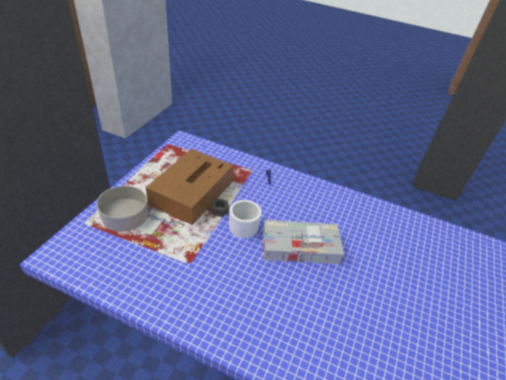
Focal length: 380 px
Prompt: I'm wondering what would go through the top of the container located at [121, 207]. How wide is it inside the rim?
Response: 3.9 inches

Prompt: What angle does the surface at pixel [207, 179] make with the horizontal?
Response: 0°

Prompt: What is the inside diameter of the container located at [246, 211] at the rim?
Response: 2.3 inches

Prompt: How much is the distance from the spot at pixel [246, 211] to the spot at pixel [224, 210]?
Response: 1.9 inches

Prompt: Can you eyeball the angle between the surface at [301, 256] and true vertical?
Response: 2°

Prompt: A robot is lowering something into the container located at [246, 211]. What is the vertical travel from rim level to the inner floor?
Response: 1.8 inches

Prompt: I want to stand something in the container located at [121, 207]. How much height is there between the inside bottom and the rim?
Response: 1.5 inches

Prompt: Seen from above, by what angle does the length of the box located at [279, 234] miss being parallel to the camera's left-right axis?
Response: 0°

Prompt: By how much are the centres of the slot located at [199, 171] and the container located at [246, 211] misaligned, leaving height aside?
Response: 6.4 inches

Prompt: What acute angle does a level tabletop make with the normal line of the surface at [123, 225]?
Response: 3°

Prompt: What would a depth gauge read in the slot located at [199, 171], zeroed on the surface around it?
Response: 0.7 inches

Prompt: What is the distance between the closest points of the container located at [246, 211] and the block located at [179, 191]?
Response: 2.6 inches

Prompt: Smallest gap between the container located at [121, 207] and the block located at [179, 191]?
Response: 0.2 inches

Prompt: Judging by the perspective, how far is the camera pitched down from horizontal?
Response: 40°

